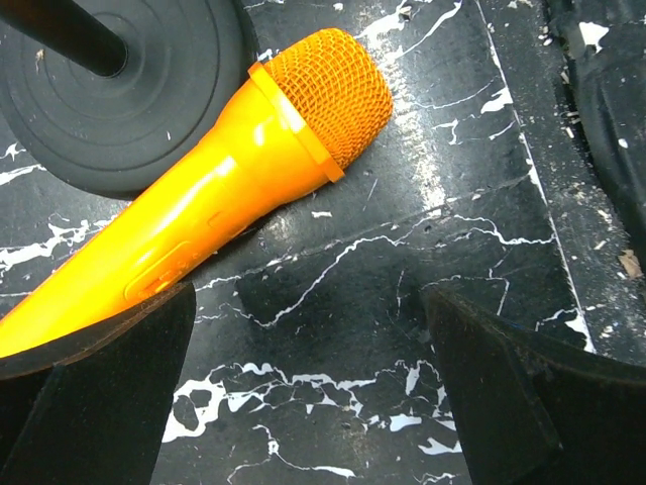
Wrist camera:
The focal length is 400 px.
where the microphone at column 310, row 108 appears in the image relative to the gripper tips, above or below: above
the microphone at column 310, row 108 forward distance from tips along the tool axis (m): 0.030
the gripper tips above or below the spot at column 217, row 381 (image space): above
